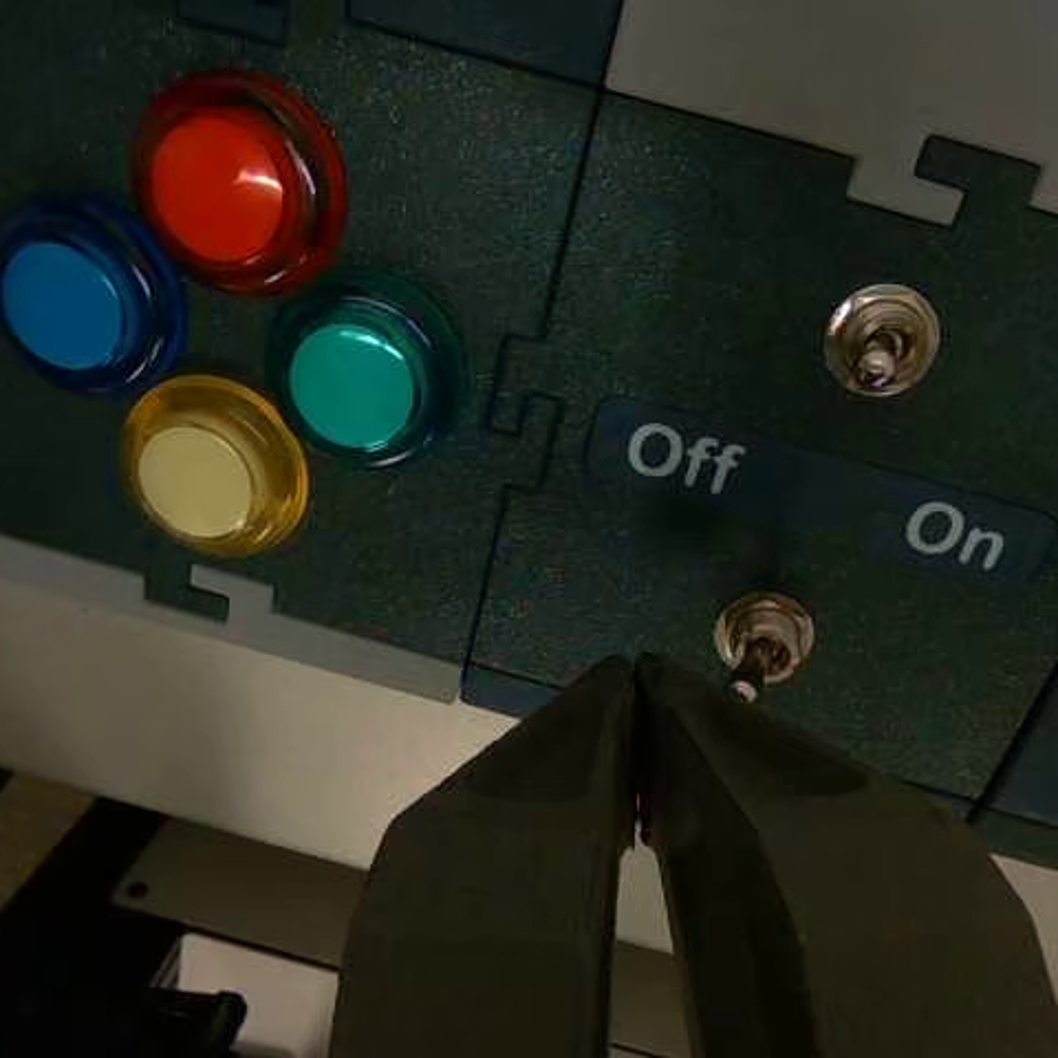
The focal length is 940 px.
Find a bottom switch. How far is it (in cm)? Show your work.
Position in the image: (761, 640)
Edge pixels: (738, 597), (788, 681)
Apparent size = sqrt((788 - 738)^2 + (681 - 597)^2) = 98 px
Physical size ≈ 1.8 cm
Distance from the camera = focal length * physical size / apparent size = 940 * 1.8 / 98 = 17.3 cm
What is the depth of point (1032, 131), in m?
0.13
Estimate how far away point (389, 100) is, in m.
0.14
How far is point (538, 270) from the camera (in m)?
0.14
